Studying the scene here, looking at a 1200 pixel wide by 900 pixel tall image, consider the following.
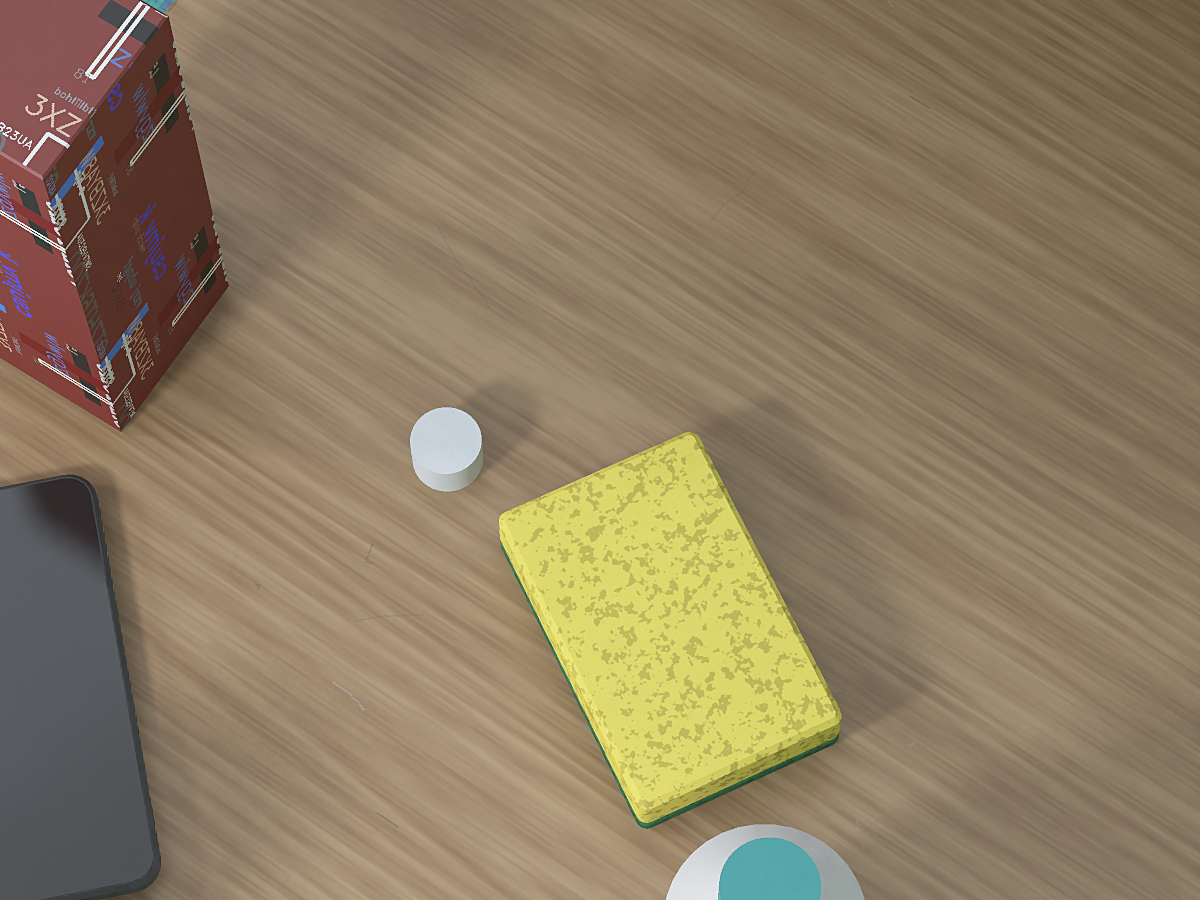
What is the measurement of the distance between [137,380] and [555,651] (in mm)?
170

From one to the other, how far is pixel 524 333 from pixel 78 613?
0.596 ft

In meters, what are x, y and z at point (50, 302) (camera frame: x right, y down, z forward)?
(-0.177, -0.047, 1.327)

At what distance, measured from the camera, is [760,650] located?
135.4 cm

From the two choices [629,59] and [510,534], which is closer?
[510,534]

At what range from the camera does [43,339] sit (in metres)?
1.369

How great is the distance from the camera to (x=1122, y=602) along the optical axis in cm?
138.6

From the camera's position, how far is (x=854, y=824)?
1359mm

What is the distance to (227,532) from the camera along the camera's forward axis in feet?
4.585

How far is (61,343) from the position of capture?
4.462ft

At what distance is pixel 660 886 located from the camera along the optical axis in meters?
1.351

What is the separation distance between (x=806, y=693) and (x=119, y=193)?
0.908 feet

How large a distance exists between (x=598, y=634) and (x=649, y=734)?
0.038 m

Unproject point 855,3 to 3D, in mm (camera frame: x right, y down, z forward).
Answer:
(91, -159, 1469)

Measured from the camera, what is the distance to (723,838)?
1.256 metres

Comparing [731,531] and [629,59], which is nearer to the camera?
[731,531]
